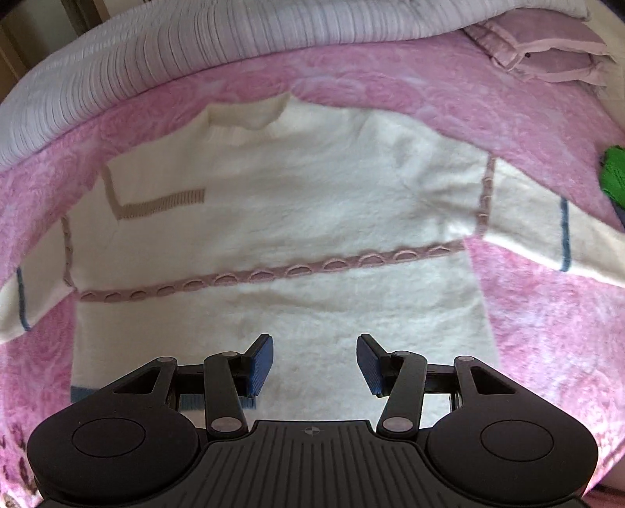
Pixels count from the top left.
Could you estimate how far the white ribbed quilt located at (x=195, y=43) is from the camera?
about 38.4cm
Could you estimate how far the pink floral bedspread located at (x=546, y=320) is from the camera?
about 23.8cm
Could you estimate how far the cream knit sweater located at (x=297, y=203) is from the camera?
about 30.5cm
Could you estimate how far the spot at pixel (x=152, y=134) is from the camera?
about 38.8cm
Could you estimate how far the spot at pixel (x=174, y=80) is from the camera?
about 44.2cm
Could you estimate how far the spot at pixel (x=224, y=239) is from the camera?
about 29.3cm
